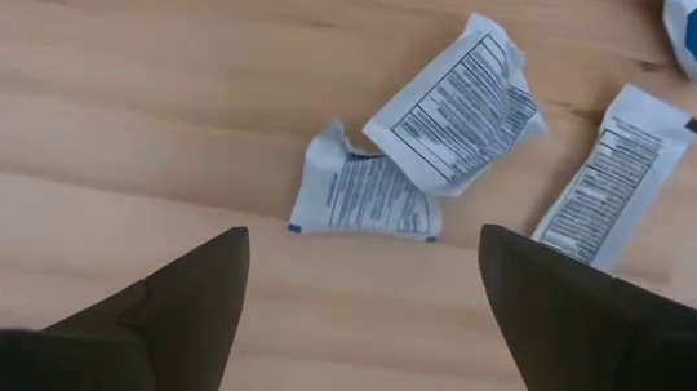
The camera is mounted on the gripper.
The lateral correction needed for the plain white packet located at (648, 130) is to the right.
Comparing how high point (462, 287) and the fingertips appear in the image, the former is lower.
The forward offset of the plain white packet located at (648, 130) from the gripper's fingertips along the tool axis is 3.4 cm.
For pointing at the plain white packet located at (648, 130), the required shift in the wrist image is up.
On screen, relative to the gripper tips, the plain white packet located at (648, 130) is higher.
